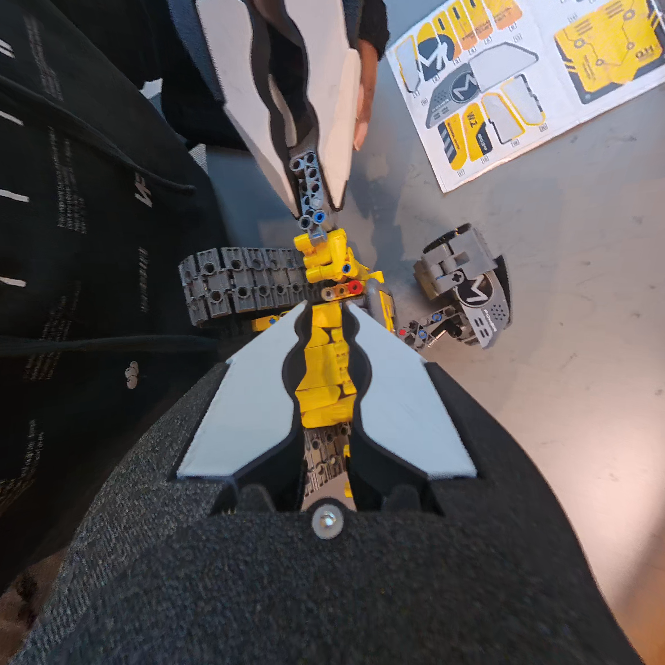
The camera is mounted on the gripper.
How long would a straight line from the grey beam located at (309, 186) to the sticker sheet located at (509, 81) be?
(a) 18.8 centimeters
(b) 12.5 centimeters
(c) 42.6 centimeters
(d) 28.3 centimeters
a
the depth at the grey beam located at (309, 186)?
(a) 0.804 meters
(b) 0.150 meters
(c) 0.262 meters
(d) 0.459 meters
b
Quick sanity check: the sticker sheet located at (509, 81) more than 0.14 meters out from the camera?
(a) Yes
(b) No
a
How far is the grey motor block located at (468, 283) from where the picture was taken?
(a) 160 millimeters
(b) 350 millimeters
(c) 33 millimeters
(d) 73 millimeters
a
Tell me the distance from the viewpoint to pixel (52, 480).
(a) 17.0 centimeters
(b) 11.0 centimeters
a
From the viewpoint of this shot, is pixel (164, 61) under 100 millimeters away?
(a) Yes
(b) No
b
